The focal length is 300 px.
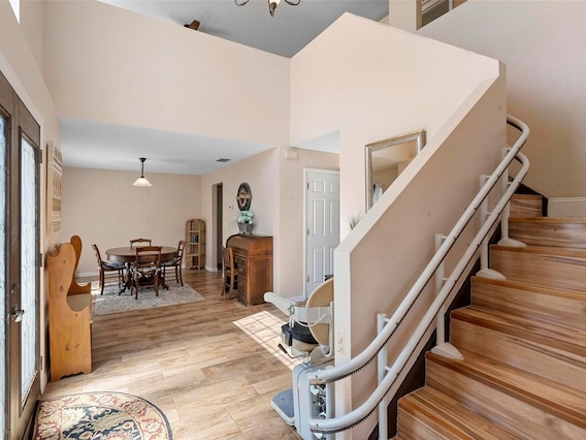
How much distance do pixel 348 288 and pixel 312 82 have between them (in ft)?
12.2

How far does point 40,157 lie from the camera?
2.19 meters

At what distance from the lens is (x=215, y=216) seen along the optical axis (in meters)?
7.31

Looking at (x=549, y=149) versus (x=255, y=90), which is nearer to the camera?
(x=549, y=149)

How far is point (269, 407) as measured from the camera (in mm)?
2125

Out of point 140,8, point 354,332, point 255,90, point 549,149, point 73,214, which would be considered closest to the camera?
point 354,332

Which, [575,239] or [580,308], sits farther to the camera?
[575,239]

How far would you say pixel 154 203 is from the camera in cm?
723

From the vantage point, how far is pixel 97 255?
16.1 feet

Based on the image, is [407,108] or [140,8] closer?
[407,108]

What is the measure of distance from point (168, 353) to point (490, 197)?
121 inches

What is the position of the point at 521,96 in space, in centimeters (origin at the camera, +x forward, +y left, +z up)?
(306, -226, 122)

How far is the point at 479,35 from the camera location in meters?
3.31

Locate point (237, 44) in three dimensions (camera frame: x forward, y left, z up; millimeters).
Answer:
(4224, 801, 2508)

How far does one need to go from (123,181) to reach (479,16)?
23.4 ft

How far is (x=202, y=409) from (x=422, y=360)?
1.53 metres

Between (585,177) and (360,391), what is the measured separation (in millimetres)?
2848

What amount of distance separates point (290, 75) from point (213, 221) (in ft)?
13.0

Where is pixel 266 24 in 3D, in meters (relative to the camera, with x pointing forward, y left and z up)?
(5.69, 0.52, 3.76)

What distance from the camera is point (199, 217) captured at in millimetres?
7811

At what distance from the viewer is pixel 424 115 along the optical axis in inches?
113

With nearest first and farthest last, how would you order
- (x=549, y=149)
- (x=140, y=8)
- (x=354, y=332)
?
(x=354, y=332)
(x=549, y=149)
(x=140, y=8)

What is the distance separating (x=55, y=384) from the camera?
235 cm
